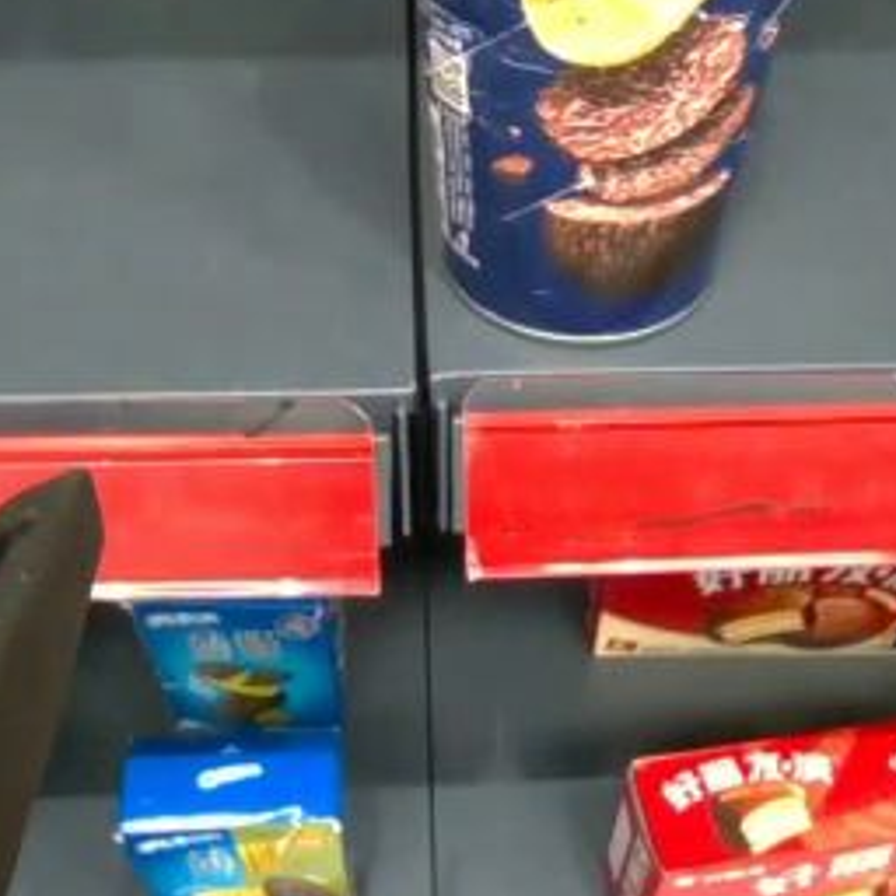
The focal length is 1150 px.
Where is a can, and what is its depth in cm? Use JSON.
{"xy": [596, 19], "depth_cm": 20.8}
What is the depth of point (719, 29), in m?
0.21
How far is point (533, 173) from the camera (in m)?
0.23
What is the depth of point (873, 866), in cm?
50.3
